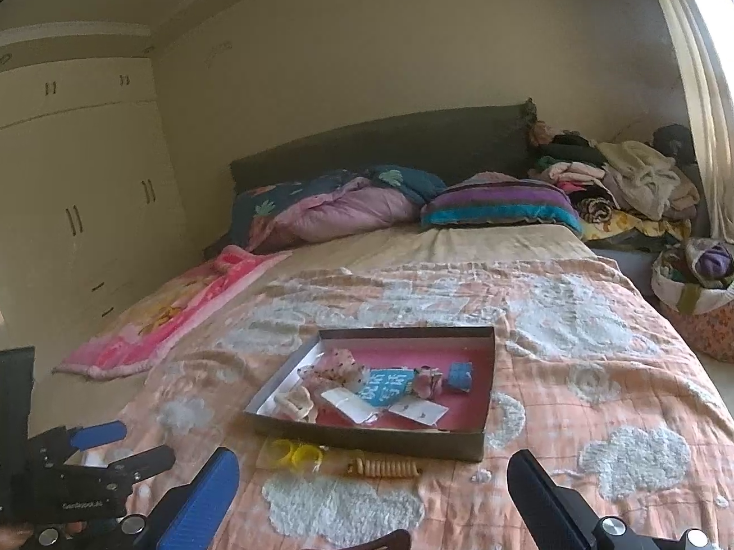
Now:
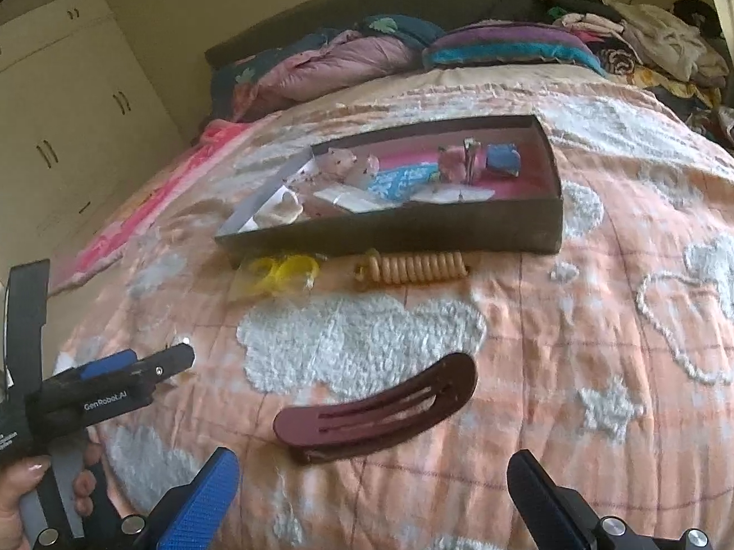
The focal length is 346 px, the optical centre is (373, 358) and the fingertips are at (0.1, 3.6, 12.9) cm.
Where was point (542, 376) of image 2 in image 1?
[453, 543]
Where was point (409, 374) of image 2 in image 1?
[375, 537]
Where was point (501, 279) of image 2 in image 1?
[439, 480]
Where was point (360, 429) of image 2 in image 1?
out of view
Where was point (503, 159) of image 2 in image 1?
[459, 381]
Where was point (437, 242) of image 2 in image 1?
[401, 451]
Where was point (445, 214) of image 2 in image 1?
[407, 437]
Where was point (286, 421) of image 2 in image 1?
out of view
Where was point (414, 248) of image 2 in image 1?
[387, 451]
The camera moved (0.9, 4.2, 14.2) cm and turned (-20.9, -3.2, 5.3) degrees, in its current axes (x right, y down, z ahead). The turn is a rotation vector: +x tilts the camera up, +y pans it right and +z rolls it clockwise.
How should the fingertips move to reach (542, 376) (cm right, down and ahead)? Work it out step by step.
Match in image 1: (453, 543)
Lens distortion: significant, but it mostly cancels in the depth
With the camera's turn undone = (453, 543) rotated by (20.9, 3.2, -5.3) degrees = (474, 396)
Disparity in x = 474 − 542 = -68 px
Pixels from centre = 474 − 373 = 101 px
Depth = (focal length × move right − pixels from centre × move ahead) ÷ disparity = (346 × 0.9 − 101 × 14.2) ÷ (-68) = (311.4 − 1434.2) ÷ (-68) = -1122.8 ÷ (-68) = 16.5 cm
Right of the camera ≈ 8.8 cm
Down from the camera ≈ 0.9 cm
From the fingertips = (right, down, depth) − fingertips = (8.8, 0.9, 16.5) − (0.1, 3.6, 12.9) = (8.7, -2.7, 3.6) cm
Would closing now pinch that exact spot? no
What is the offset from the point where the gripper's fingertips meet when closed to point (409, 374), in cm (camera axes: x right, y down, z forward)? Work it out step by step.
Match in image 1: (375, 537)
Lens distortion: too large to triangulate
Estimated depth ≈ 19.1 cm
Right of the camera = (x − centre x) × depth ÷ focal length = (409 − 373) × 19.1 ÷ 346 = 2.0 cm
Down from the camera = (y − centre y) × depth ÷ focal length = (374 − 358) × 19.1 ÷ 346 = 0.9 cm
From the fingertips = (right, down, depth) − fingertips = (2.0, 0.9, 19.1) − (0.1, 3.6, 12.9) = (1.9, -2.7, 6.2) cm
Would closing now pinch that exact spot? no
